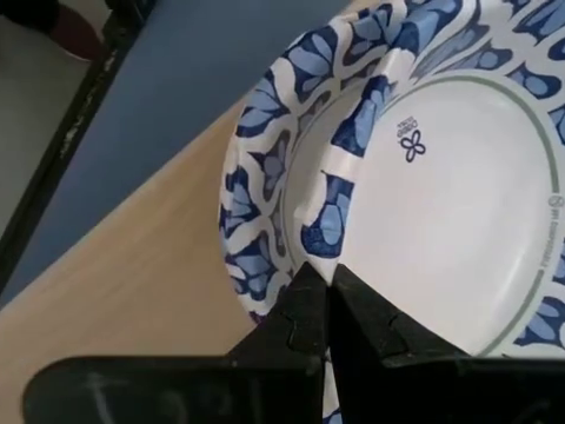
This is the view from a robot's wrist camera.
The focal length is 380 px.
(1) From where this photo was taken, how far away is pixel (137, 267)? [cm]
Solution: 18.2 cm
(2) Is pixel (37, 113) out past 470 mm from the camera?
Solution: yes
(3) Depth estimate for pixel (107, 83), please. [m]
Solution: 0.302 m
